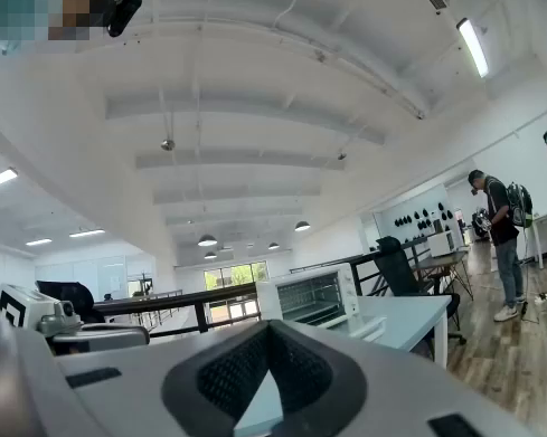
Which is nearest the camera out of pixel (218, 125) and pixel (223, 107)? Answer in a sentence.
Between pixel (218, 125) and pixel (223, 107), the one closer to the camera is pixel (223, 107).
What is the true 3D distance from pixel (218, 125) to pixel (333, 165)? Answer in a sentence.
Between pixel (218, 125) and pixel (333, 165), the distance is 3.3 m.
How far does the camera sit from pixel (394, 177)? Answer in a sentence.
Pixel (394, 177) has a depth from the camera of 3.8 m.
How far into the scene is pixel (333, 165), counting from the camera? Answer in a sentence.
The depth at pixel (333, 165) is 4.7 m.
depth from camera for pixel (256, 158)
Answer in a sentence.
In camera coordinates, pixel (256, 158) has a depth of 3.9 m.
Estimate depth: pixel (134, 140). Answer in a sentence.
The distance from the camera to pixel (134, 140) is 2.5 m.
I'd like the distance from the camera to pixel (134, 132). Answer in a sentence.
From the lens, pixel (134, 132) is about 2.4 m away.
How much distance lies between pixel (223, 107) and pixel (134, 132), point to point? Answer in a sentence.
The straight-line distance between pixel (223, 107) and pixel (134, 132) is 1.6 m.
